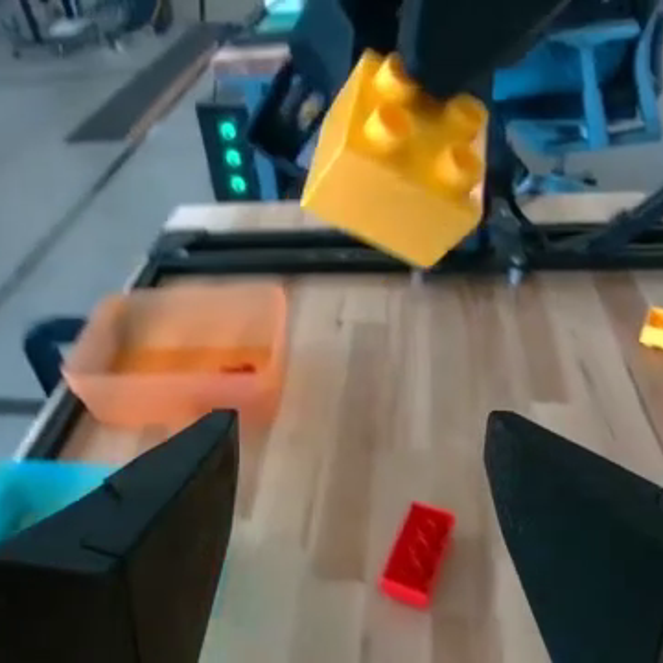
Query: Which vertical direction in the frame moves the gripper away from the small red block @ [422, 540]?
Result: Up.
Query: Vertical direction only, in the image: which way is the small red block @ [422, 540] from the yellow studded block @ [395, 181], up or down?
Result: Down.
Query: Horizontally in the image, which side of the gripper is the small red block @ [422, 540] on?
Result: Right.
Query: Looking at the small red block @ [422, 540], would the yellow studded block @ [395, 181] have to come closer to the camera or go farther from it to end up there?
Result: Farther.
